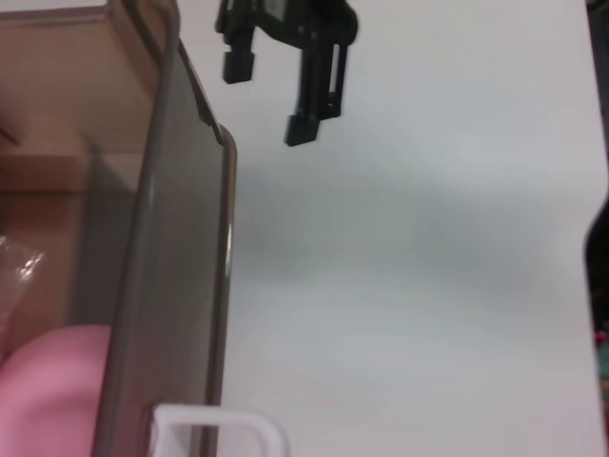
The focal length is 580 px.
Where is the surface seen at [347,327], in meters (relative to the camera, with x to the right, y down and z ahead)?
(0.028, 0.059, 0.371)

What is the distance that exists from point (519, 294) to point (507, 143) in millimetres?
102

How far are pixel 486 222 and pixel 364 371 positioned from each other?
0.411 feet

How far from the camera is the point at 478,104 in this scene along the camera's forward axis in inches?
15.82

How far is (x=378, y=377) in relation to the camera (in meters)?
0.364

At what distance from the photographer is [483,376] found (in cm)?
36.1

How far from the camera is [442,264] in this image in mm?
377

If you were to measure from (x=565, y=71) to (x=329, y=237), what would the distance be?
19.8 cm

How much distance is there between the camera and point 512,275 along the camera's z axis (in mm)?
373

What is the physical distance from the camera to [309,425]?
360mm

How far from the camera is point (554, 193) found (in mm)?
384

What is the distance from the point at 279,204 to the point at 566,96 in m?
0.208

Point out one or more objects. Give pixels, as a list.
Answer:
- peach [43, 401]

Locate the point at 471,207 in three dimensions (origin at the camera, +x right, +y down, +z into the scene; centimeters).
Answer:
(11.0, -1.9, 38.5)

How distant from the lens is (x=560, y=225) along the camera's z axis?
1.242 ft
